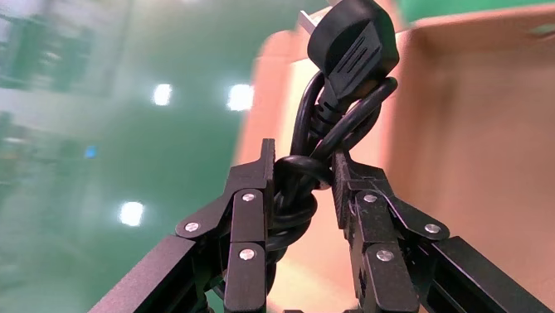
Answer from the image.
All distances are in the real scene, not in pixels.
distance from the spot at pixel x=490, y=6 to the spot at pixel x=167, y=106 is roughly 46.9 centimetres
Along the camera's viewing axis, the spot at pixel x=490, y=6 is 30.7 centimetres out.
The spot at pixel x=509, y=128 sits 28.1 centimetres from the camera.
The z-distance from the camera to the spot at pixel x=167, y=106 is 59.4 centimetres.
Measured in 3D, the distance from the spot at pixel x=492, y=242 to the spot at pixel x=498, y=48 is 15.8 centimetres.
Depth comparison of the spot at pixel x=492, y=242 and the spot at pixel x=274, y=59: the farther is the spot at pixel x=274, y=59.
